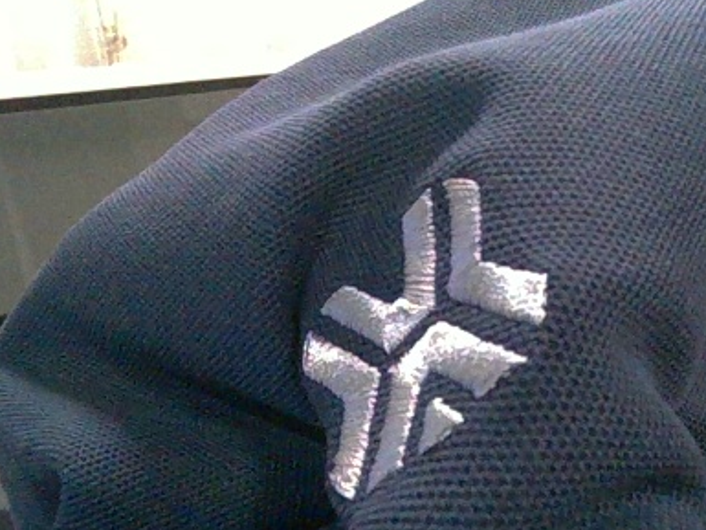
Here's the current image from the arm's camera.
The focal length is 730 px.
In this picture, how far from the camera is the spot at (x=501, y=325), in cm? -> Approximately 6.5 cm.
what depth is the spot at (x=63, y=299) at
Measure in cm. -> Maybe 10.2 cm.
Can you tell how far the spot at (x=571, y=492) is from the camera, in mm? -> The spot at (x=571, y=492) sits about 60 mm away.
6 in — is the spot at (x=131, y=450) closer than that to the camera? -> yes
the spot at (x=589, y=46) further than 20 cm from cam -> no
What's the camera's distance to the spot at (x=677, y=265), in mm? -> Approximately 66 mm.
